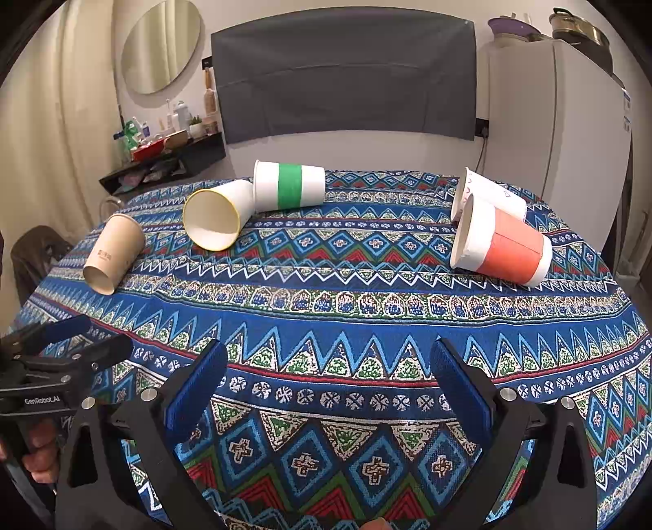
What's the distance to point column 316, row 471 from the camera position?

100 mm

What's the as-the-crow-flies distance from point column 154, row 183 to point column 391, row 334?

1196 mm

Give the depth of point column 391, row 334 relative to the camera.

169 mm

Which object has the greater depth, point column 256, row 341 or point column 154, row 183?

point column 154, row 183

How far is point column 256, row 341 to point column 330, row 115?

1026 mm

